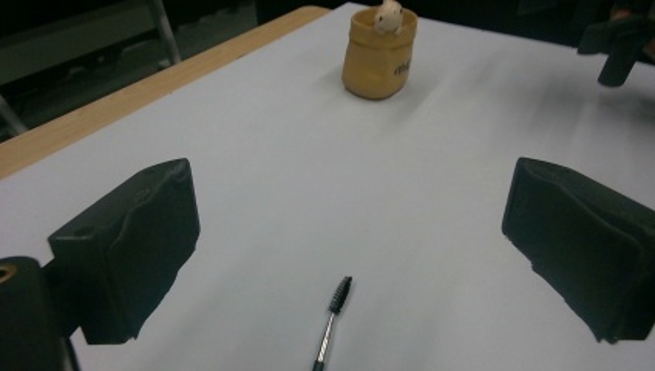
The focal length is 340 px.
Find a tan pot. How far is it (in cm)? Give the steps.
Pixel: (379, 53)
Opposite edges: (348, 47), (410, 57)
Size in the image = sqrt((410 - 348)^2 + (57 - 47)^2) = 63 px
Real size ≈ 7.1 cm
Depth = focal length * real size / size in the image = 340 * 7.1 / 63 = 38.3 cm
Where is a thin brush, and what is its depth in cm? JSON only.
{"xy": [340, 297], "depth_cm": 21.4}
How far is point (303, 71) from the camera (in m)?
0.444
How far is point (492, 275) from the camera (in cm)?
23.0
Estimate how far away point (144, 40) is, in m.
1.956
